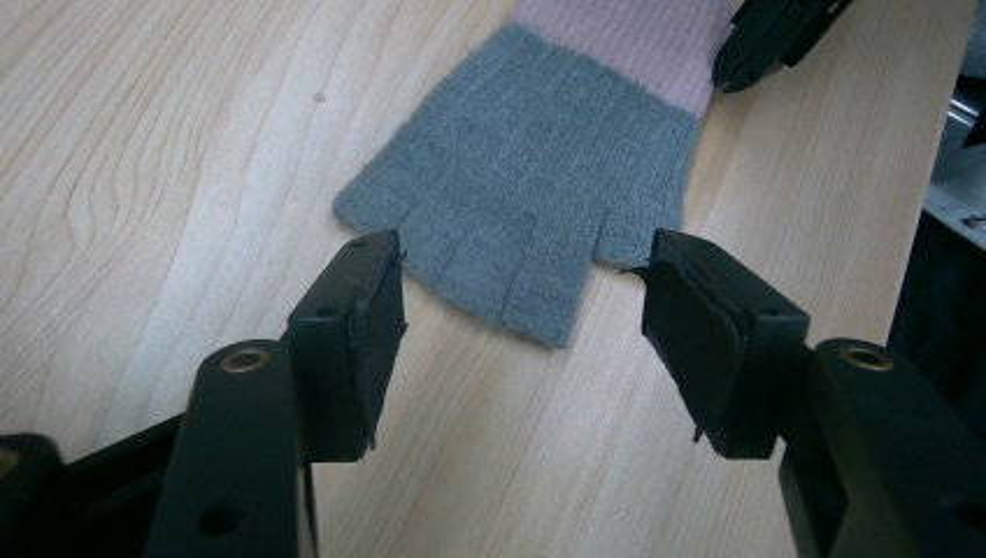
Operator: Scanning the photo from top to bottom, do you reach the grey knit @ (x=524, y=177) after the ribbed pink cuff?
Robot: Yes.
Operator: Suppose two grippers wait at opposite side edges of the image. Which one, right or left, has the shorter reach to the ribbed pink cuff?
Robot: Right.
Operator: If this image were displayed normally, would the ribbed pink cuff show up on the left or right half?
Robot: Right.
